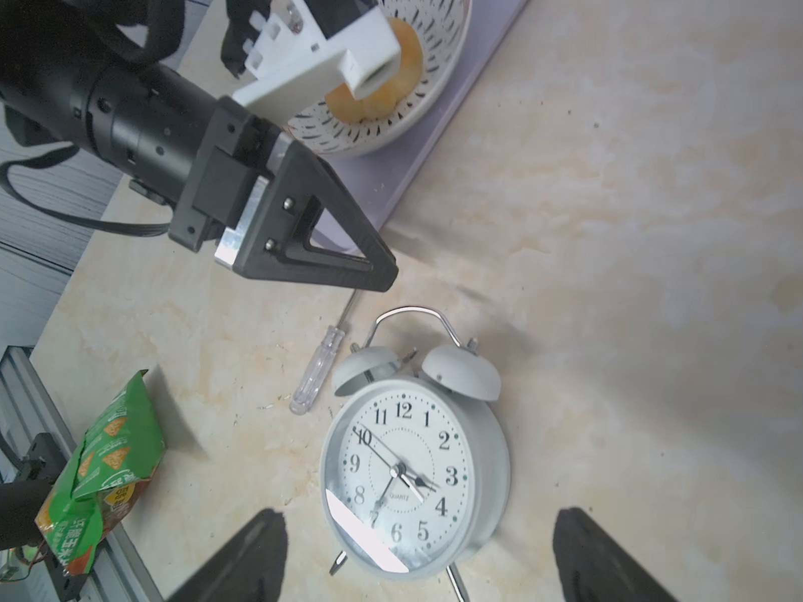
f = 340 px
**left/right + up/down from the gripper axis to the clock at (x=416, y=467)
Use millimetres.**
left by 3 mm; down by 64 mm

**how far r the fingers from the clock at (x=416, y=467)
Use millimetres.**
about 96 mm

